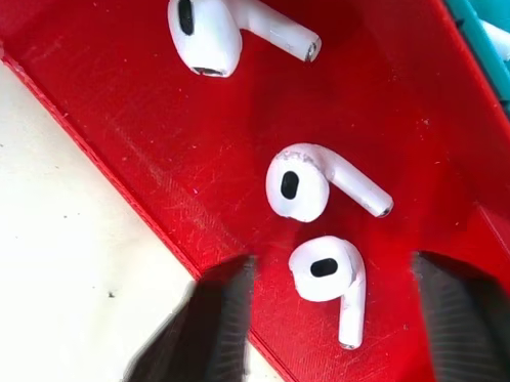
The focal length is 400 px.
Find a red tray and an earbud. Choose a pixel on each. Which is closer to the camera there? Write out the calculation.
Red tray: pixel (395, 93), depth ≈ 11.9 cm
Earbud: pixel (207, 15), depth ≈ 9.3 cm
Comparison: 9.3 < 11.9
Closer: earbud
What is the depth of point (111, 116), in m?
0.112
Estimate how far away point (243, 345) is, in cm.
9.5
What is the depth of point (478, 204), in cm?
12.8
